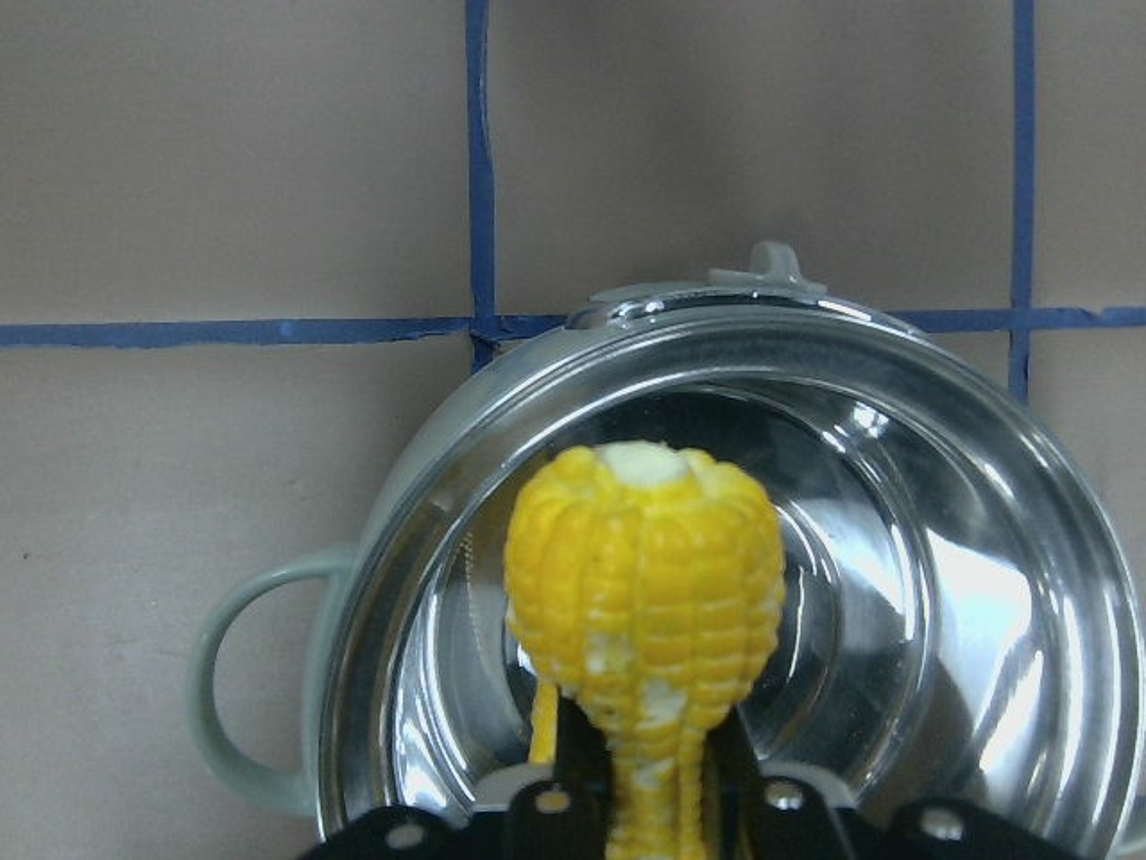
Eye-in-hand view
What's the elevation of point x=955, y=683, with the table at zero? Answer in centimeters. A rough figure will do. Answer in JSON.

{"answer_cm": 9}

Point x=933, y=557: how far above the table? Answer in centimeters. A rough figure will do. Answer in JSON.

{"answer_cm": 8}

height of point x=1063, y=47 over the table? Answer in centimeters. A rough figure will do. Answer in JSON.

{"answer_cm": 0}

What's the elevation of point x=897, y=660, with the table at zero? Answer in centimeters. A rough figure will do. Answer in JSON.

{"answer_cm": 7}

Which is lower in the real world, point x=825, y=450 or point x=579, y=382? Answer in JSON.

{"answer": "point x=825, y=450"}

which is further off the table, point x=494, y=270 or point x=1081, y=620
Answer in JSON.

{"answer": "point x=1081, y=620"}

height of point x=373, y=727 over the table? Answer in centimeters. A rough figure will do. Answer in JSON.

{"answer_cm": 13}

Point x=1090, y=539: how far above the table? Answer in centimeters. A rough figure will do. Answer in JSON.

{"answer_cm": 13}

